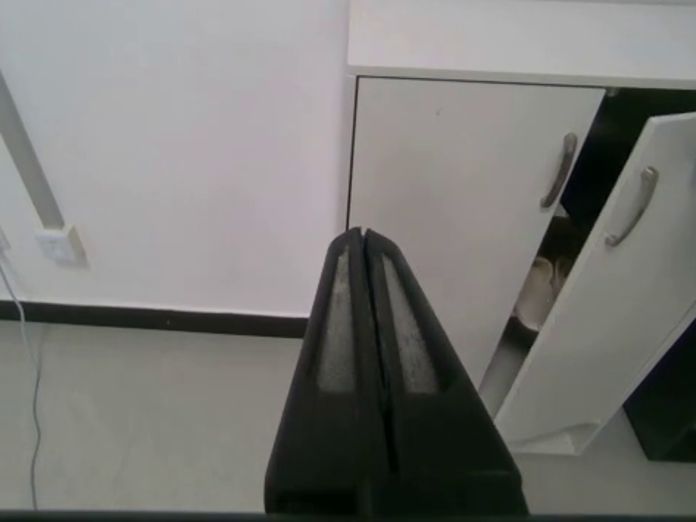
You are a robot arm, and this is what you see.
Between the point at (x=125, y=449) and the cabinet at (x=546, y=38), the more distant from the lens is the point at (x=125, y=449).
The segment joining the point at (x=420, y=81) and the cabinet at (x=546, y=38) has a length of 16.5 centimetres.
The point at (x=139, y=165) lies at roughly 77.0 centimetres from the camera.
